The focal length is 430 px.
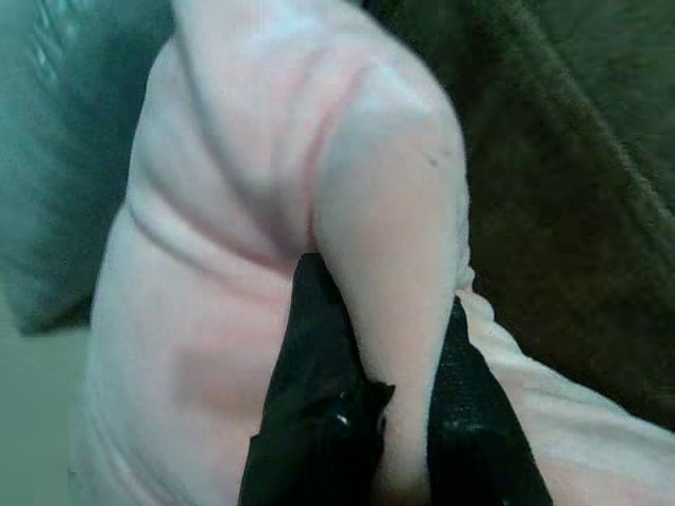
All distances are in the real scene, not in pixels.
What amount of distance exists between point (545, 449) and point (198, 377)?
0.08 metres

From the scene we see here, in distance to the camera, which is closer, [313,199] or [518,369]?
[313,199]

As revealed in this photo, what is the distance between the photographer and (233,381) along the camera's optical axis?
104 millimetres

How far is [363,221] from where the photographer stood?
0.07m

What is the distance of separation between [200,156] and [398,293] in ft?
0.23

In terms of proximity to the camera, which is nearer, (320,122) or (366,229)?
(366,229)

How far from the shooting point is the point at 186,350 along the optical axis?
0.364 ft

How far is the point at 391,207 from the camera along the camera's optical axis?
6.4 cm

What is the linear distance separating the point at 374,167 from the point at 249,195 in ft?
0.13

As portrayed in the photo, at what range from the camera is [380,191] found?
6.6cm

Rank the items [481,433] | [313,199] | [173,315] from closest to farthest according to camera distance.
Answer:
[481,433], [313,199], [173,315]

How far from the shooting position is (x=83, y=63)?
0.18m

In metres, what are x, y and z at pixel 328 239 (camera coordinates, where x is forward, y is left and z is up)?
(0.073, 0.002, 0.002)

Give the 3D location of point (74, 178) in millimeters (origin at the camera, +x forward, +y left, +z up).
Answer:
(224, 137, 37)

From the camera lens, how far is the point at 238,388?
0.339 feet

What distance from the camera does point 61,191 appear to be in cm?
22.9

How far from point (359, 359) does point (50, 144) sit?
0.22 meters

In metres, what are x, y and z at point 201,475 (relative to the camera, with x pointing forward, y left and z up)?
(0.103, 0.033, -0.054)

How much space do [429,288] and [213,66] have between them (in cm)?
7.4

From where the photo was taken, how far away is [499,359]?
0.414 ft

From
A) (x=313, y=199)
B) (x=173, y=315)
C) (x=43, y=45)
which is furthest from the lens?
(x=43, y=45)

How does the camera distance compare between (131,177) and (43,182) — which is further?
(43,182)

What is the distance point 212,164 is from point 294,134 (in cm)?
2.7
